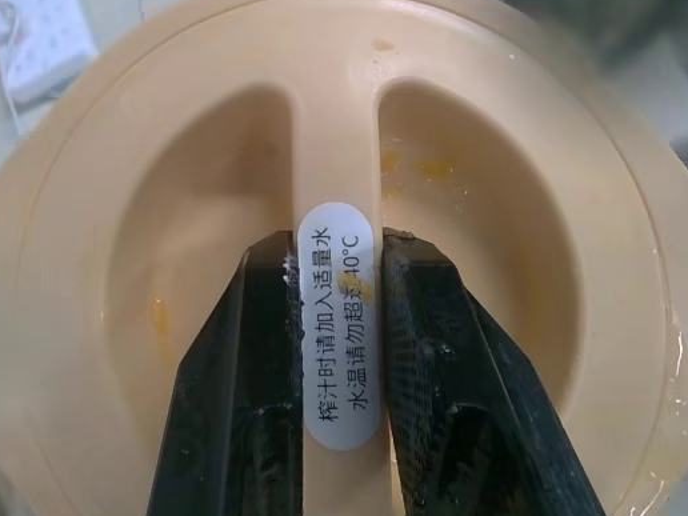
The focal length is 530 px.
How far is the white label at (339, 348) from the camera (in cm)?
8.8
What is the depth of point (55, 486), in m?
0.09
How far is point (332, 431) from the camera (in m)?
0.08
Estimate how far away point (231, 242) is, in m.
0.12
